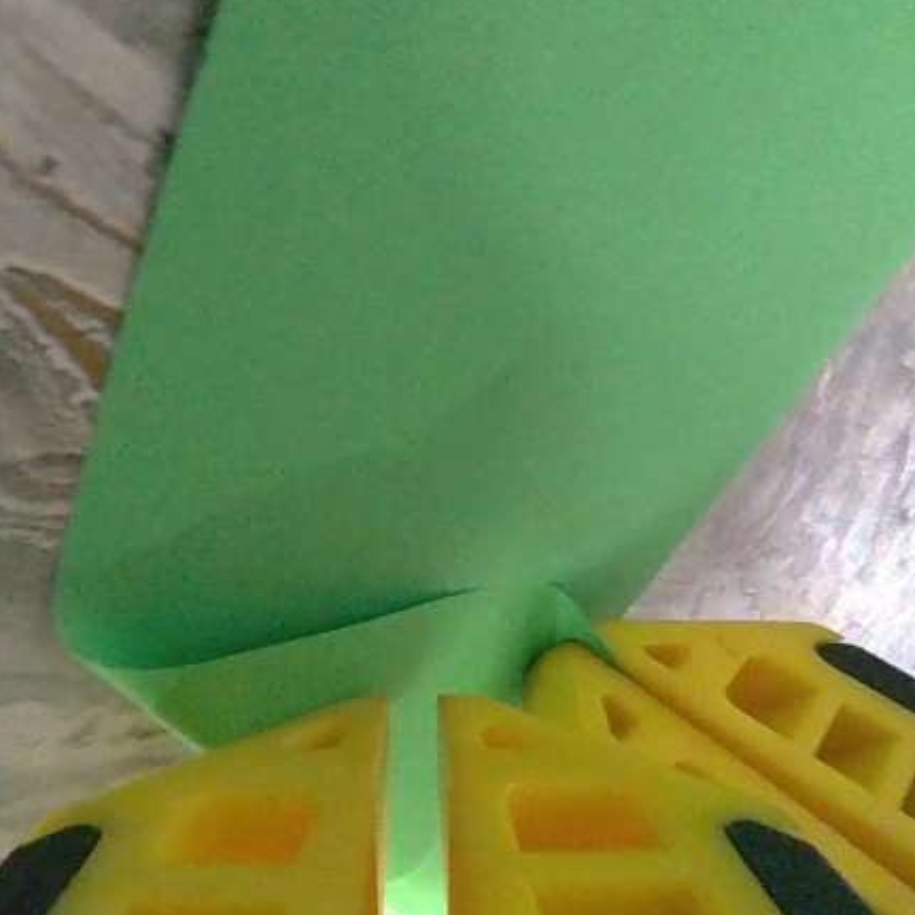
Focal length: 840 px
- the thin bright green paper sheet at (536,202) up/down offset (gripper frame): 0.058 m up
